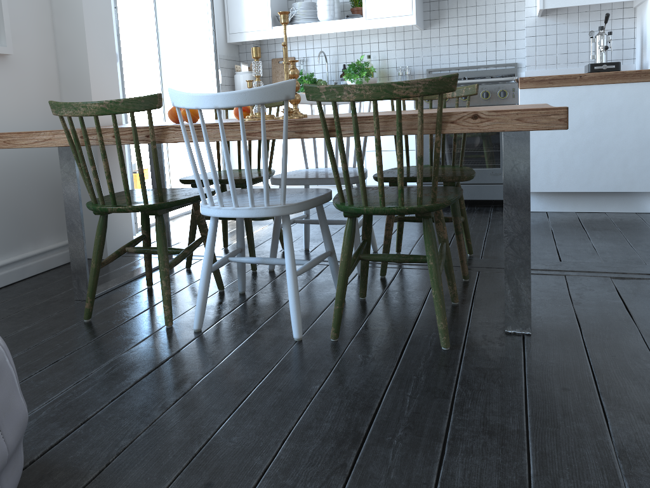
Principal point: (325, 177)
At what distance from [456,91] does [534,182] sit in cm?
126

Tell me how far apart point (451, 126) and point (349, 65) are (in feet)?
9.27

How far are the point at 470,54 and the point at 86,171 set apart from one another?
328 centimetres

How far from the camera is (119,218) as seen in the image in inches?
122

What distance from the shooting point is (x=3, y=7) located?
260 cm

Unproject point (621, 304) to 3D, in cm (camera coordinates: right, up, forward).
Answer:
(106, -45, 200)

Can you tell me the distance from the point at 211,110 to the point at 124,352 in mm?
12186

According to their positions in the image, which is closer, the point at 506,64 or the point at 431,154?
the point at 431,154

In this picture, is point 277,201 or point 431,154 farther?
point 431,154

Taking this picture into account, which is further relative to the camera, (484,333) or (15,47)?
(15,47)

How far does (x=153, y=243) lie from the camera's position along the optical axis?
3.34 m

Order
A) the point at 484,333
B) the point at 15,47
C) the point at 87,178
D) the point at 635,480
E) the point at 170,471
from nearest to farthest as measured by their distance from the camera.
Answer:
1. the point at 635,480
2. the point at 170,471
3. the point at 484,333
4. the point at 87,178
5. the point at 15,47

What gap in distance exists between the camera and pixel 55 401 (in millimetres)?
1508

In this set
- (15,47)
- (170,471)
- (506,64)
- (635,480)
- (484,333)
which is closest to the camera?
(635,480)

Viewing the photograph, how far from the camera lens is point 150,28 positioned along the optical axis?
4.44m

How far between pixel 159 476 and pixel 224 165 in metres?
3.37

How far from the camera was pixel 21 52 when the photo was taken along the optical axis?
2.73m

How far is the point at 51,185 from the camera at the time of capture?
290 cm

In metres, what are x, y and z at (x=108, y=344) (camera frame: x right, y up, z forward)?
(-0.73, -0.56, 1.87)

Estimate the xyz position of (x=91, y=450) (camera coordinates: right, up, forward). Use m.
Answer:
(-0.53, -0.62, 1.28)

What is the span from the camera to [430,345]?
1.74 metres

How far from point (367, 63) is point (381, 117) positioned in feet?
9.16

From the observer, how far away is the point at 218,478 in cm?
116
